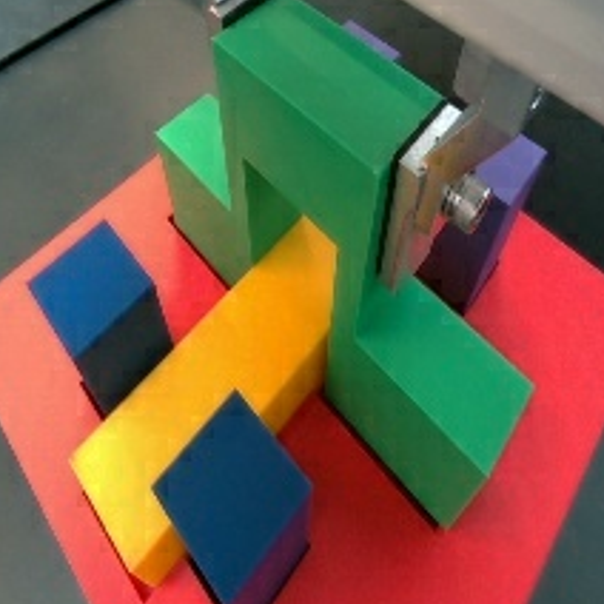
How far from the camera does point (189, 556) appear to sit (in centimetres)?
16.9

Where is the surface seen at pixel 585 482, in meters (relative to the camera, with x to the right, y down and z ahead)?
(0.144, 0.069, 0.228)

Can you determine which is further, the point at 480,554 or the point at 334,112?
the point at 480,554

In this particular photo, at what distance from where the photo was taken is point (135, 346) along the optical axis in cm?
15.3

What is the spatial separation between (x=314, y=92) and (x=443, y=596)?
132 millimetres

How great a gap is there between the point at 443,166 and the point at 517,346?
4.72 inches

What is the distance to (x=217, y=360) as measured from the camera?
0.529ft

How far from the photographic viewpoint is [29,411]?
18.1 centimetres

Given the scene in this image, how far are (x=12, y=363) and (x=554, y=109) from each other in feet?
1.00

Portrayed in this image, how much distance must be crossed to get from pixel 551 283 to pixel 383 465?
0.10 metres

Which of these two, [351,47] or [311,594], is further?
[311,594]

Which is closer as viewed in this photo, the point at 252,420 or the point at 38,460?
the point at 252,420

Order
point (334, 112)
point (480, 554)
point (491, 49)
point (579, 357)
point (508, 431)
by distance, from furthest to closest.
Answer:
point (579, 357) > point (480, 554) > point (508, 431) > point (334, 112) > point (491, 49)

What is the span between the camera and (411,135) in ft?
0.36

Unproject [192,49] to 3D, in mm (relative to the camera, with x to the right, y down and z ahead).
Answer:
(-94, -163, 374)

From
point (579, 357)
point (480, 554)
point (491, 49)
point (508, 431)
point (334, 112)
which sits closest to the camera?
point (491, 49)

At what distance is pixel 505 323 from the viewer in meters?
0.20

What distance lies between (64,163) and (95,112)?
44 millimetres

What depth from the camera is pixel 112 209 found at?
0.23 meters

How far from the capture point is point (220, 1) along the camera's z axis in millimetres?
129

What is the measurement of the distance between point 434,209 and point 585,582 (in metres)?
0.18

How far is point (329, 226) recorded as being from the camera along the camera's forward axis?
0.13m

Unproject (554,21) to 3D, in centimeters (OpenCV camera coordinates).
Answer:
(3.6, -3.0, 6.2)
